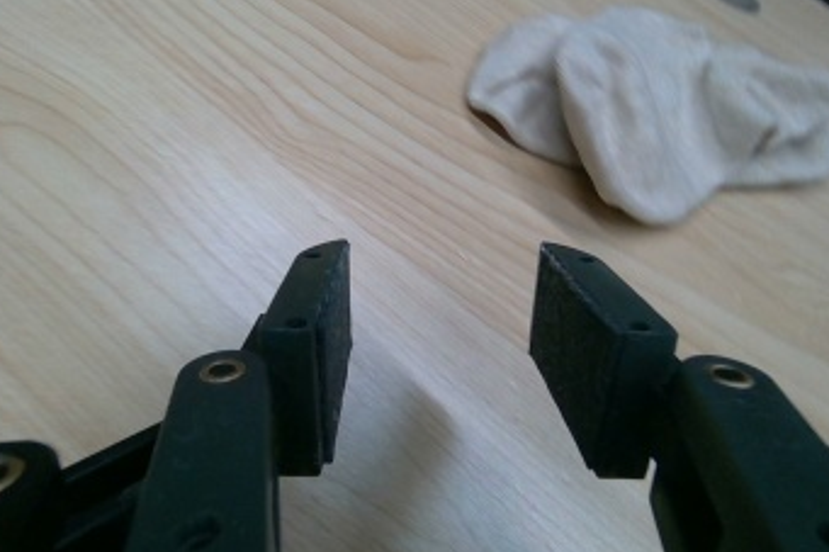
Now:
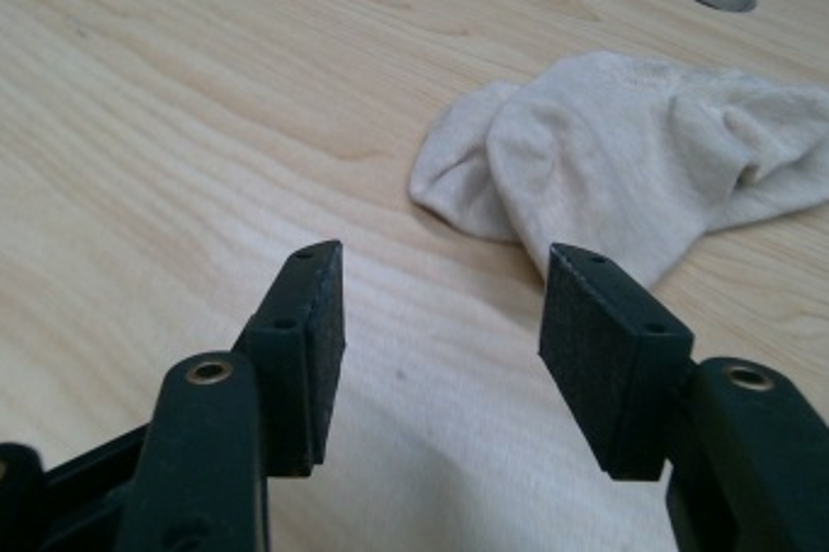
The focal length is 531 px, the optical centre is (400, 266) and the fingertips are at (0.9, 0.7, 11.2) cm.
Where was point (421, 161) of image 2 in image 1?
[482, 72]
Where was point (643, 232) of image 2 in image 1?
[677, 169]
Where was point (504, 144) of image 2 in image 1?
[573, 66]
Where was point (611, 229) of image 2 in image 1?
[653, 161]
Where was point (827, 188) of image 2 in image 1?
[819, 167]
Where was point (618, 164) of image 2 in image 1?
[658, 107]
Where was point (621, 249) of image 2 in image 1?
[658, 180]
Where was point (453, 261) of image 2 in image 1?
[506, 167]
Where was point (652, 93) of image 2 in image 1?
[687, 55]
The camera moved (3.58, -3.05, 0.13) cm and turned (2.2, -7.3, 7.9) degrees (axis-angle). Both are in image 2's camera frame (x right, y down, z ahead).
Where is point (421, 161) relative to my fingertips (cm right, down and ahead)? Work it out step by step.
Same point in image 1: (482, 72)
Lens distortion: small
Without the rotation = (482, 72) rotated by (-2.2, 7.3, -7.9) degrees = (524, 76)
Parallax in x = 524 - 421 = 103 px
Pixels from centre = 524 - 400 = 124 px
Depth = (focal length * move right - pixels from centre * move ahead) / parallax = (531 * 3.58 - 124 * 0.13) / 103 = (1900.98 - 16.12) / 103 = 1884.86 / 103 = 18.3 cm
Right of the camera = (x - centre x) * depth / focal length = (421 - 400) * 18.3 / 531 = 0.7 cm
Down from the camera = (y - centre y) * depth / focal length = (161 - 266) * 18.3 / 531 = -3.6 cm
Offset = (right, down, depth) - fingertips = (0.7, -3.6, 18.3) - (0.9, 0.7, 11.2) = (-0.2, -4.3, 7.1) cm
Between the fingers? no
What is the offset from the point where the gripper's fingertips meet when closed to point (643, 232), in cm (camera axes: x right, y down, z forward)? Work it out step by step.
Same point in image 1: (677, 169)
Lens distortion: small
Without the rotation = (677, 169) rotated by (-2.2, 7.3, -7.9) degrees = (750, 139)
Parallax in x = 750 - 643 = 107 px
Pixels from centre = 750 - 400 = 350 px
Depth = (focal length * move right - pixels from centre * move ahead) / parallax = (531 * 3.58 - 350 * 0.13) / 107 = (1900.98 - 45.5) / 107 = 1855.48 / 107 = 17.3 cm
Right of the camera = (x - centre x) * depth / focal length = (643 - 400) * 17.3 / 531 = 7.9 cm
Down from the camera = (y - centre y) * depth / focal length = (232 - 266) * 17.3 / 531 = -1.1 cm
Offset = (right, down, depth) - fingertips = (7.9, -1.1, 17.3) - (0.9, 0.7, 11.2) = (7.0, -1.8, 6.1) cm
Between the fingers? no
